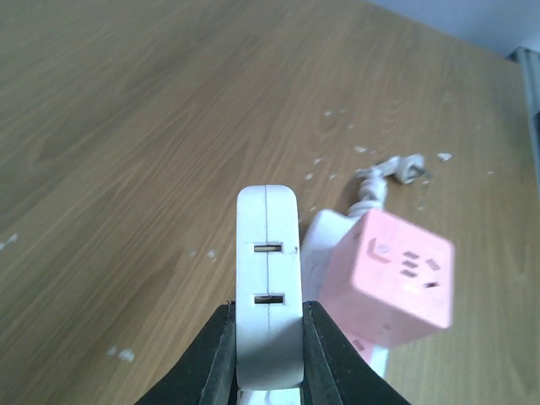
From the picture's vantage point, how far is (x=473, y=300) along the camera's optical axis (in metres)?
0.292

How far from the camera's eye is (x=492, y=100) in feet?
1.612

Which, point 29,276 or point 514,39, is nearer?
point 29,276

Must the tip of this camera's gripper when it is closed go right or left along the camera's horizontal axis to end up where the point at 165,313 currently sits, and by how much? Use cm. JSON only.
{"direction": "left", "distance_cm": 7.4}

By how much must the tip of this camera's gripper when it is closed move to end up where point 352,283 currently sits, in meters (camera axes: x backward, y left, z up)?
(-0.082, -0.044, -0.008)

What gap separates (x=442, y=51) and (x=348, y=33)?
170 mm

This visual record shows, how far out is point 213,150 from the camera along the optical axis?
0.328 m

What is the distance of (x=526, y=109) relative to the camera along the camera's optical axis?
19.66 inches

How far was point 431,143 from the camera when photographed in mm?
404

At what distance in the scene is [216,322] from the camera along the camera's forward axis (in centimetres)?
7.8

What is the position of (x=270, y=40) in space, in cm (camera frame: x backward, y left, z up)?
(-45.9, -0.2, 23.0)

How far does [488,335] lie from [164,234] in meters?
0.282

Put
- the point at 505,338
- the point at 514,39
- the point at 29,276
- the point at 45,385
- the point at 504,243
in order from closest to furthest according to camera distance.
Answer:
the point at 45,385 → the point at 29,276 → the point at 505,338 → the point at 504,243 → the point at 514,39

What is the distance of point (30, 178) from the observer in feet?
0.890

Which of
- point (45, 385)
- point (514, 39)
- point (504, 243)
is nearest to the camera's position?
point (45, 385)

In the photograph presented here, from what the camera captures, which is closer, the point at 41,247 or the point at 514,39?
the point at 41,247

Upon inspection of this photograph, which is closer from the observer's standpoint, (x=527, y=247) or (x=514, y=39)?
(x=527, y=247)

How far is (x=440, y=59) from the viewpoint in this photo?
1.744 feet

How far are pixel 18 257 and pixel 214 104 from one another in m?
0.232

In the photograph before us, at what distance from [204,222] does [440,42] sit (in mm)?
540

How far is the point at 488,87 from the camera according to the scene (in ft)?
1.679

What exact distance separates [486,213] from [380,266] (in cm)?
24.5

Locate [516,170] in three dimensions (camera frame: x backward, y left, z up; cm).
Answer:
(-41.0, -31.1, 4.5)

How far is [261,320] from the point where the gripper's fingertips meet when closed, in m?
0.018

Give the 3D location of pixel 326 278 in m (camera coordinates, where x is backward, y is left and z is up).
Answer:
(-0.229, -0.040, -0.050)

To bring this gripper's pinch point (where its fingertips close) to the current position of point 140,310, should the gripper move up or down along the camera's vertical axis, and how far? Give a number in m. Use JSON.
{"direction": "down", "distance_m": 0.040}

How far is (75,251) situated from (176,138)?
0.457 ft
